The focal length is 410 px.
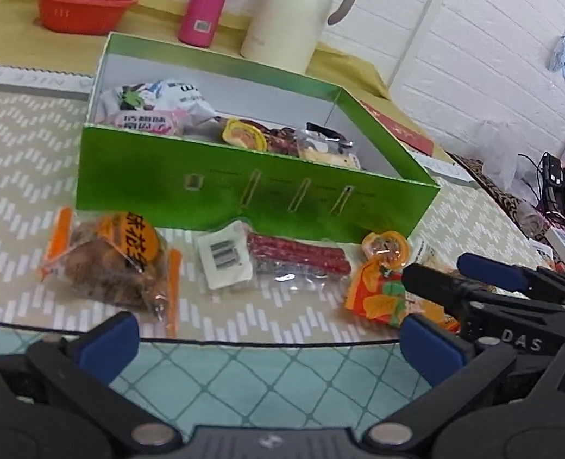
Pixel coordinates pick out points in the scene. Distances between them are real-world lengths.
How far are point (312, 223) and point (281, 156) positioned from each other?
69 millimetres

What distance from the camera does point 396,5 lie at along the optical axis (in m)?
0.773

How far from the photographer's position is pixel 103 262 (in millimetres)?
182

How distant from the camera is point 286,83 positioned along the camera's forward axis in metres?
0.440

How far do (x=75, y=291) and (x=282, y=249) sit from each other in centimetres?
13.1

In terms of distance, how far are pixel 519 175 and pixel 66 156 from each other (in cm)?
111.0

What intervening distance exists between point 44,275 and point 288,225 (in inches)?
7.02

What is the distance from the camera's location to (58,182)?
0.846 feet

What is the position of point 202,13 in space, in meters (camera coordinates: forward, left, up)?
(0.625, 0.139, 0.377)

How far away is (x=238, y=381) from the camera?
19.9 cm

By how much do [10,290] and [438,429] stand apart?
8.23 inches

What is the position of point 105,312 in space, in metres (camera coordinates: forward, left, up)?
(0.198, 0.094, -0.045)

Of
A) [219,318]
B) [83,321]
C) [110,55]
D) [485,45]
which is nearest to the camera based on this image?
[83,321]

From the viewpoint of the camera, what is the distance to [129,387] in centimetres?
17.2

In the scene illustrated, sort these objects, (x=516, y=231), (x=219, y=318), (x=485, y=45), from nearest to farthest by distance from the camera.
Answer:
(x=219, y=318) → (x=516, y=231) → (x=485, y=45)

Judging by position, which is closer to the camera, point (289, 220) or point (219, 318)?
point (219, 318)

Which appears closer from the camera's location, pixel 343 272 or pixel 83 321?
pixel 83 321

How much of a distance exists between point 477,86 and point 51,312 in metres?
1.103

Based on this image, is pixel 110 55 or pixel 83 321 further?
pixel 110 55

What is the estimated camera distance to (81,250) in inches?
6.86

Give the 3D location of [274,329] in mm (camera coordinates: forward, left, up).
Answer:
(236, 5, -60)

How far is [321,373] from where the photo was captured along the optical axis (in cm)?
22.2

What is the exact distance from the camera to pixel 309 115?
18.82 inches
